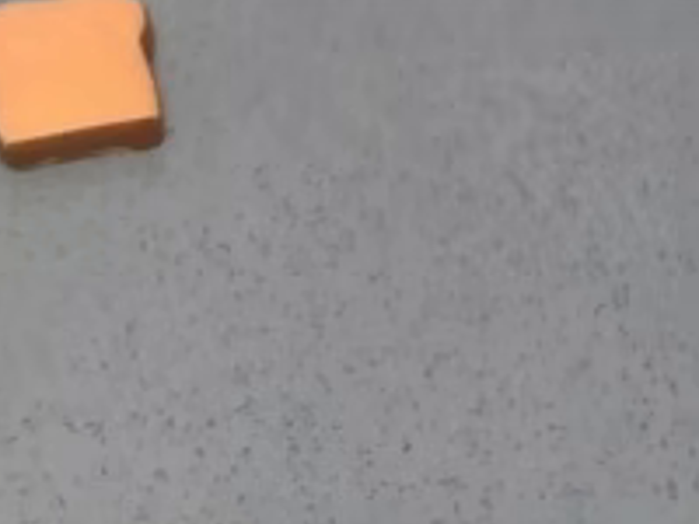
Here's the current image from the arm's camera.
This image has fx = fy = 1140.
Can you measure the spot at pixel (155, 193) to the spot at pixel (47, 99)? (Unit: mm)
75
What's the as-the-crow-flies distance from the spot at pixel (155, 82) to the spot at pixel (340, 441)? (Unit: mm)
222
What's the z-distance of the spot at pixel (47, 99) from the camera? (Unit: mm)
548
Estimate depth: the spot at pixel (672, 274). (Unit: mm)
519
Where along the depth axis is the spot at pixel (155, 193), counting from the camera? (Unit: mm)
537
What's the camera's distance to the spot at pixel (155, 82)? (Unit: mm)
567
The spot at pixel (340, 441) or the spot at pixel (8, 15): which one is nearer the camera?
spot at pixel (340, 441)
